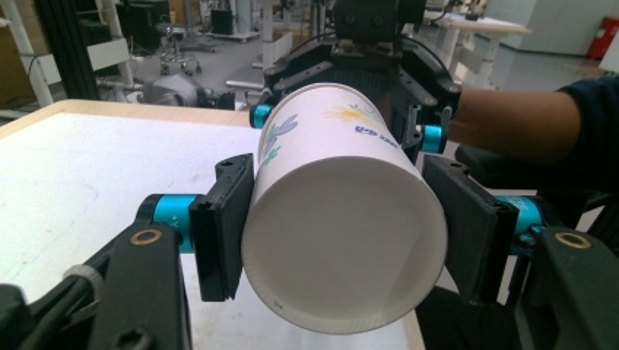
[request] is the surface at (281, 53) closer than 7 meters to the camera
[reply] yep
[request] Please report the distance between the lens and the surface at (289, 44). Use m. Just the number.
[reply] 3.07
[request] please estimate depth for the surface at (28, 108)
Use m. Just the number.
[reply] 2.04
